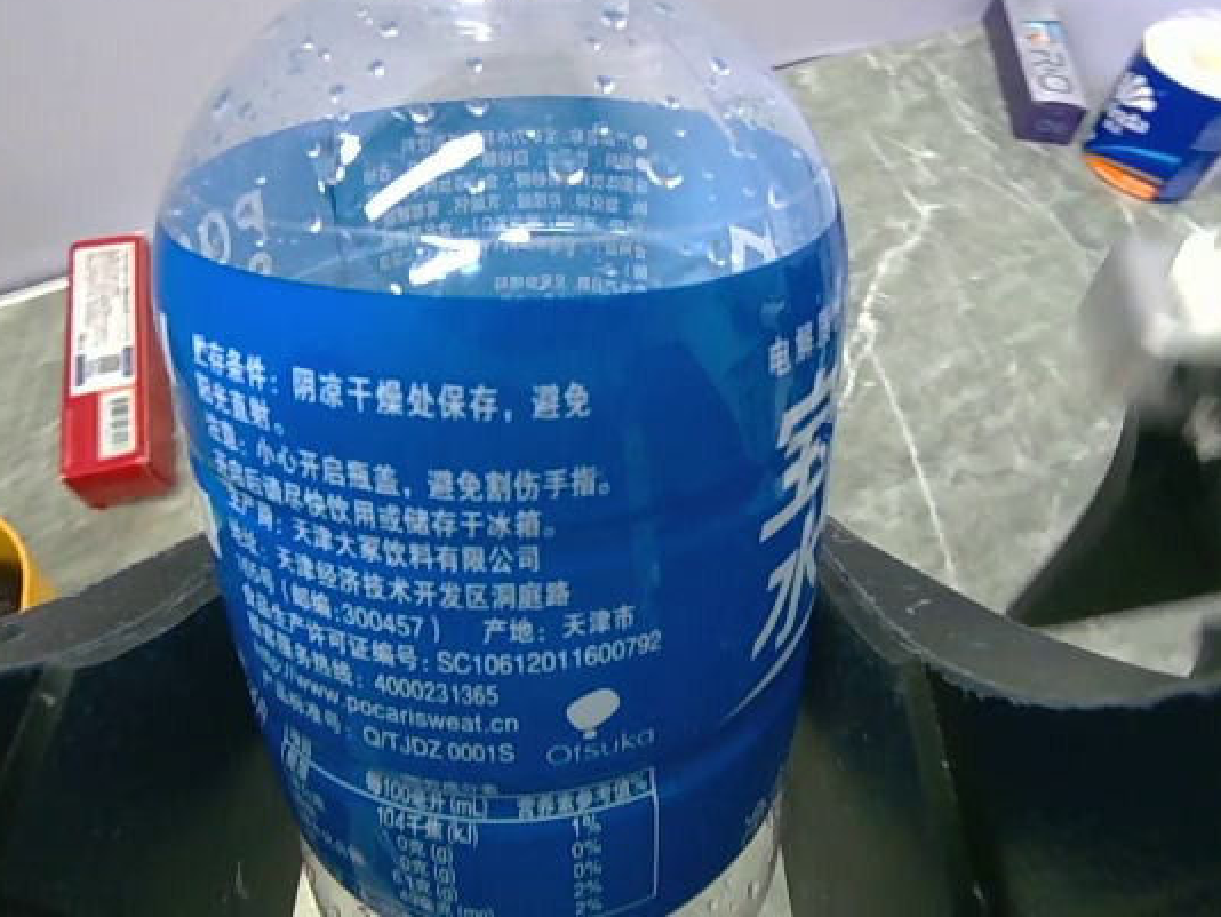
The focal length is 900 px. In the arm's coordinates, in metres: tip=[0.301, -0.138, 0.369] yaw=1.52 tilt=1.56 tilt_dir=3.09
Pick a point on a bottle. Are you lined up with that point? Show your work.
Bottle: pixel (501, 415)
Spot straight below the gripper: (547, 874)
Offset right in the picture ≈ -0.003 m
Offset up in the picture ≈ -0.043 m, after correcting for the viewing angle (in raw pixels, the point is above the landing spot)
Picture right, in the arm's axes = (cos(yaw), sin(yaw)) = (cos(1.52), sin(1.52)) = (0.051, 0.999)
Picture up, in the arm's axes = (-sin(yaw), cos(yaw)) = (-0.999, 0.051)
Move = offset right · picture right + offset up · picture up = -0.003 · (0.051, 0.999) + (-0.043) · (-0.999, 0.051) = (0.043, -0.005) m
Target = tip + move = (0.301, -0.138) + (0.043, -0.005) = (0.344, -0.143) m
Distance to move = √(0.043² + (-0.005)²) = 0.043 m
Lined up (within 0.02 m)? 0.043 ≥ 0.02, so no
